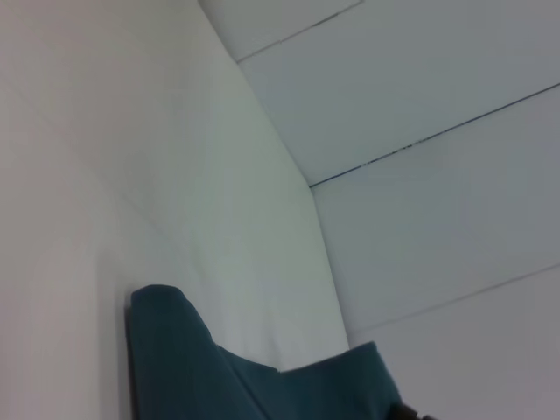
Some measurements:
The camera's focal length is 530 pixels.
Note to self: check how much farther the point at (296,157) is from the camera than the point at (172,228). Spell it out.
Seventy centimetres

farther from camera: the point at (90,64) than the point at (488,209)?
No

Which one's further back, the point at (173,347) or the point at (463,321)?
The point at (463,321)

What's the camera's distance to the point at (557,43)? Spell it out.
One hundred one centimetres

How far would I have to move to get from the point at (172,228) to the point at (90,64) in a straight line? Spell it out.
Fifteen centimetres

